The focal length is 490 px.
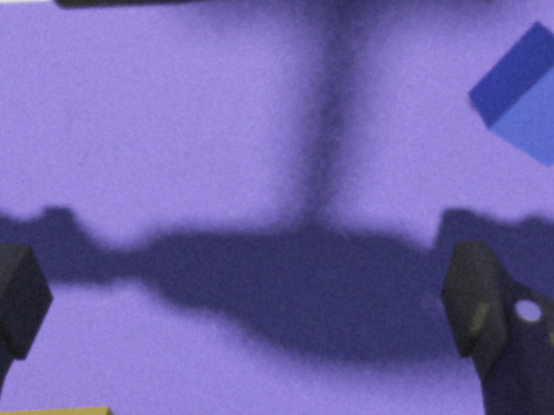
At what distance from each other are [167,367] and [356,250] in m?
0.094

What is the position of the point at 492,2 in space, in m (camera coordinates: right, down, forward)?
(0.044, -0.042, 0.098)

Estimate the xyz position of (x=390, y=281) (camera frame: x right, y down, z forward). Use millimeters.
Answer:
(36, 23, 156)

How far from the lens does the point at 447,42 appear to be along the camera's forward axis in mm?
104

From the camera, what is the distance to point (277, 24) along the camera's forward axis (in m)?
0.102

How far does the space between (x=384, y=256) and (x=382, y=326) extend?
0.035 metres

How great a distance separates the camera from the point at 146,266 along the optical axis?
0.506ft

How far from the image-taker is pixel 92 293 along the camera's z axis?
0.164 metres

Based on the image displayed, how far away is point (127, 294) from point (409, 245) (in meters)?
0.091

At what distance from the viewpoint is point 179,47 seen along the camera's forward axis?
0.106 meters

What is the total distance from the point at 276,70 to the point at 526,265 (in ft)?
0.322

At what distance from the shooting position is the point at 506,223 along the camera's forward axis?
13.8cm

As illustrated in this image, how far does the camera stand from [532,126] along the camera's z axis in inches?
3.89

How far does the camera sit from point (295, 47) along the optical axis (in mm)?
105
